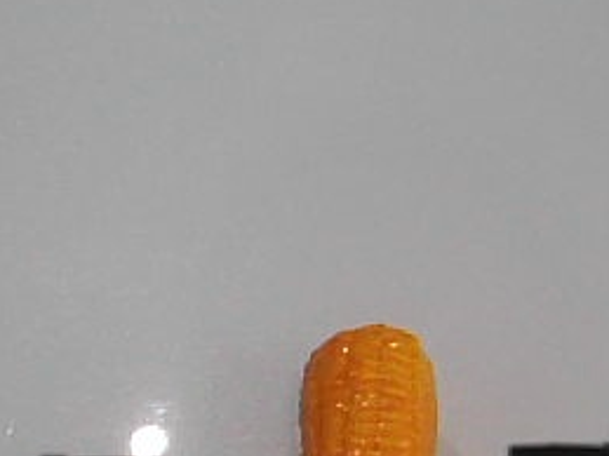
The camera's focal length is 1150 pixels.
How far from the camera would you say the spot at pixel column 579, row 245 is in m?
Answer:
0.444 m
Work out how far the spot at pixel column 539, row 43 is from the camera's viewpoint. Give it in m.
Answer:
0.524 m
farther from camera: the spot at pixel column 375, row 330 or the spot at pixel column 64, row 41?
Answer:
the spot at pixel column 64, row 41
